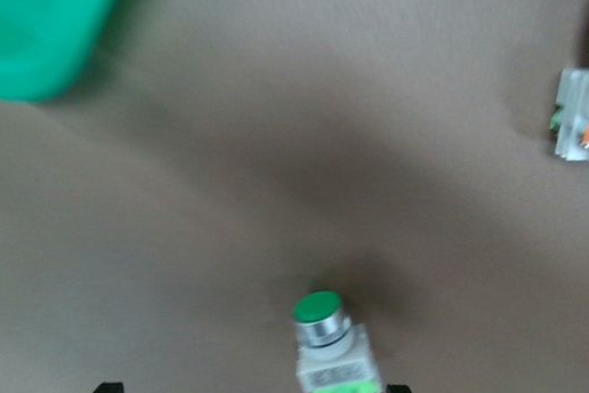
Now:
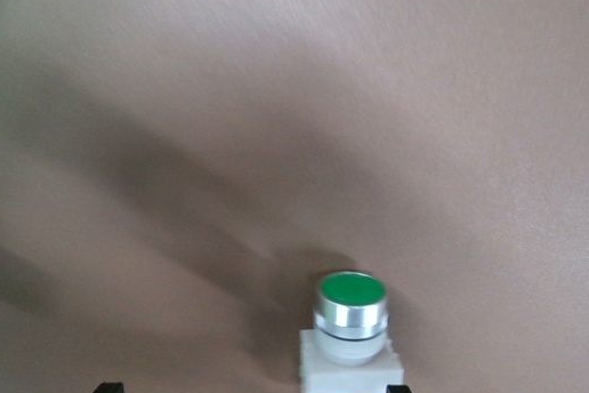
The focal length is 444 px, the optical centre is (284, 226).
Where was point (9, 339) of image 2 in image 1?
[276, 72]
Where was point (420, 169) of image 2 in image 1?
out of view
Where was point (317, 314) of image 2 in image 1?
out of view
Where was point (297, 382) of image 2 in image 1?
[550, 134]
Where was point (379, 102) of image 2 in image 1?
out of view
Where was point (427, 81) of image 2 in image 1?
out of view
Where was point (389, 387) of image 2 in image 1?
on the gripper
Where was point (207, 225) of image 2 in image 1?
out of view
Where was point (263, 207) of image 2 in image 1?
out of view
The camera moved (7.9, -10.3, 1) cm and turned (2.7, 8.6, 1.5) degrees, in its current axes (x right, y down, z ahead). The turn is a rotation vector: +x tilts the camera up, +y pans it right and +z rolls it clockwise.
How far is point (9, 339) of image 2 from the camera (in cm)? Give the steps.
Same point in image 1: (276, 72)
Lens distortion: small
Without the rotation = (276, 72) rotated by (-2.7, -8.6, -1.5) degrees = (205, 94)
Disparity in y = 94 - 339 = -245 px
Pixels from centre = 94 - 226 = -132 px
Depth = (focal length * move down - pixels from centre * move ahead) / disparity = (444 * (-10.3) - (-132) * 1) / (-245) = (-4573.2 - (-132)) / (-245) = -4441.2 / (-245) = 18.1 cm
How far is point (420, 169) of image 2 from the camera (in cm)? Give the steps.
Same point in image 1: out of view, so can't triangulate
Estimated depth: about 16.4 cm
